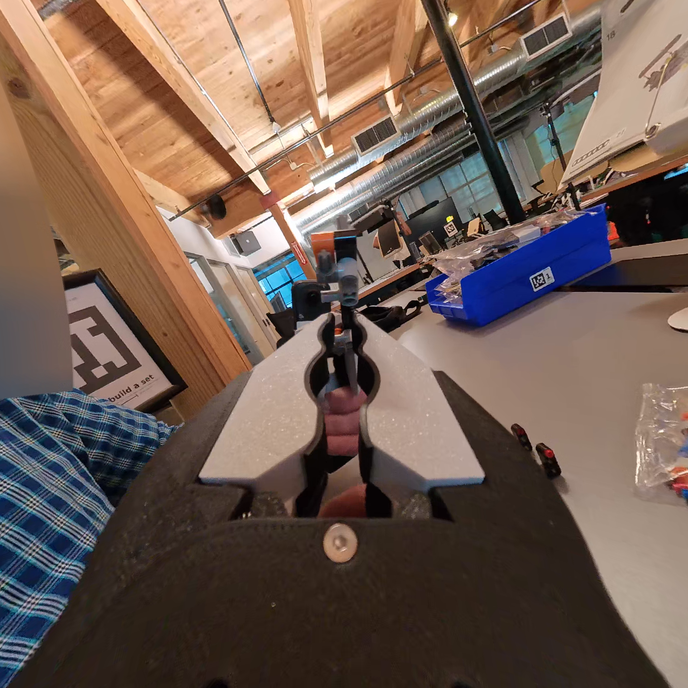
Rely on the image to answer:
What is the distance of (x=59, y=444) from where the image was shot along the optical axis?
269 millimetres

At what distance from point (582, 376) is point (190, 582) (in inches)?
13.87

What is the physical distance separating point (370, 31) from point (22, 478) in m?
4.907

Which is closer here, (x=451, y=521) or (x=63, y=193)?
(x=451, y=521)

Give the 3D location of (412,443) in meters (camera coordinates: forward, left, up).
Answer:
(0.071, -0.017, -0.025)

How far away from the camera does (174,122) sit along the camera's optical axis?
10.531 ft

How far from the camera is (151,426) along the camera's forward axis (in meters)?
0.397

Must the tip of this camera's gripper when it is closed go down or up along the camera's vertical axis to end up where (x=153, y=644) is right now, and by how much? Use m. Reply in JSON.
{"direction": "down", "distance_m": 0.055}

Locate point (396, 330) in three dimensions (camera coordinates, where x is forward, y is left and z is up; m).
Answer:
(0.910, -0.165, 0.043)

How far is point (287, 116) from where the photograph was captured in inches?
160.21

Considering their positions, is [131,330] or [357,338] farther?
[131,330]

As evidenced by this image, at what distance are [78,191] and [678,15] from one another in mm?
996

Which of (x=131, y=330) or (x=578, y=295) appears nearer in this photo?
(x=578, y=295)

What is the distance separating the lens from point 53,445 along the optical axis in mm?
263

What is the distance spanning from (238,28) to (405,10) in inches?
74.70

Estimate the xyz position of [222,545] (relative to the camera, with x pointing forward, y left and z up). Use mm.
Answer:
(49, 21, -34)

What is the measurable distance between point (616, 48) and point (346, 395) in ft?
1.646

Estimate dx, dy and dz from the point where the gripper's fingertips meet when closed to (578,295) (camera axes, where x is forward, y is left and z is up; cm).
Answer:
(31.1, -37.6, 6.3)

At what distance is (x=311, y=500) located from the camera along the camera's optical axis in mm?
298

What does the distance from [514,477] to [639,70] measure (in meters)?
0.469

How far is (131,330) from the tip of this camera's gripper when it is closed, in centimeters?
66.0

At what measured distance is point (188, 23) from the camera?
7.768 feet

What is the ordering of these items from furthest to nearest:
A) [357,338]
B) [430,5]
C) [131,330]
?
[430,5] > [131,330] > [357,338]

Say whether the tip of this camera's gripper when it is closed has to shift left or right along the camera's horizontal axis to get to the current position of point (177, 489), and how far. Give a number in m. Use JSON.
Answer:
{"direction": "left", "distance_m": 0.036}

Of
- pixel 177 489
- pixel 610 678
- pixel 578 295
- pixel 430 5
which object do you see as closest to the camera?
pixel 610 678

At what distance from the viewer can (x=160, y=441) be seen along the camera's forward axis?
0.389m

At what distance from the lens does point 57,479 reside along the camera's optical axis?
9.52 inches
